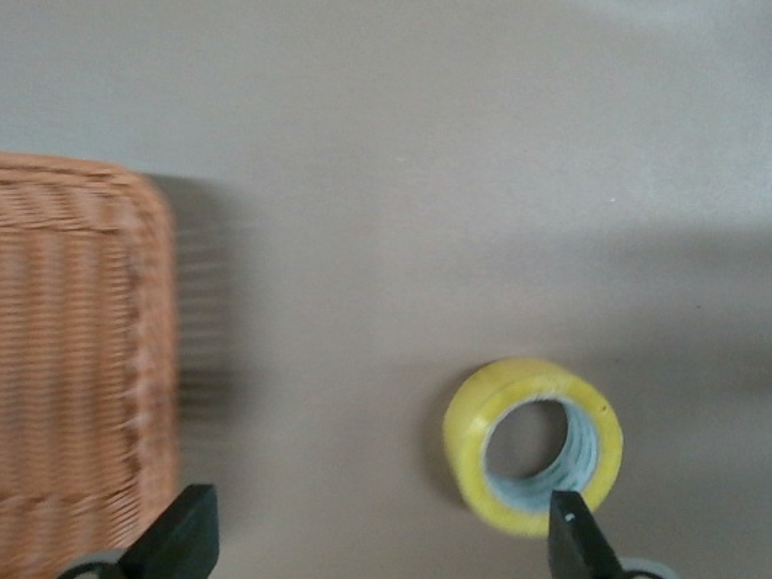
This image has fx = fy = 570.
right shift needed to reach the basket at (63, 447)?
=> no
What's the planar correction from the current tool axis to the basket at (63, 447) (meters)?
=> left by 0.220 meters, then down by 0.045 meters
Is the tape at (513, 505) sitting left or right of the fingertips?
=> right
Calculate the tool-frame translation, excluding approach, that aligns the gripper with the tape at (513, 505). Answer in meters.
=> right by 0.071 meters, then down by 0.085 meters
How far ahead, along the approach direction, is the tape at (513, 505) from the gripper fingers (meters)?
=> ~0.198 meters
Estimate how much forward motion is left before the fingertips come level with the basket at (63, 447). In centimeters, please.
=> ~19.3 centimeters
